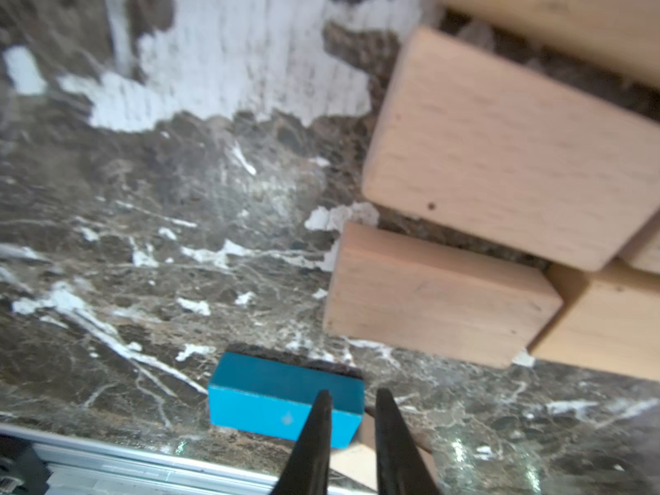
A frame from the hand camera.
1. The spot at (129, 67) nearer to the lens than the loose blue rectangle @ (286, 399)? True or false?
True.
2. Of the spot at (378, 379) and the spot at (63, 111), which lies nearer to the camera?
The spot at (63, 111).
3. Which object lies further away from the lens, the spot at (385, 22) or the spot at (57, 325)?
The spot at (57, 325).
